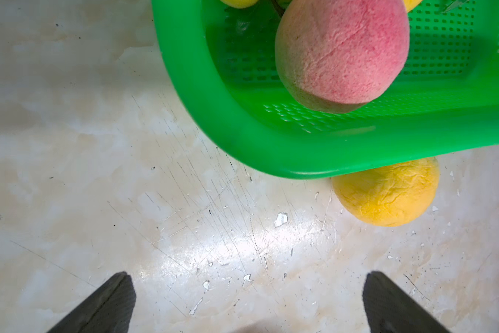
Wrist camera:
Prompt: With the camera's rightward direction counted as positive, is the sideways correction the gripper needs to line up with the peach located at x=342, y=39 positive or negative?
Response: positive

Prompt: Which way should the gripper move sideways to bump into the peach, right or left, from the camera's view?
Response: right

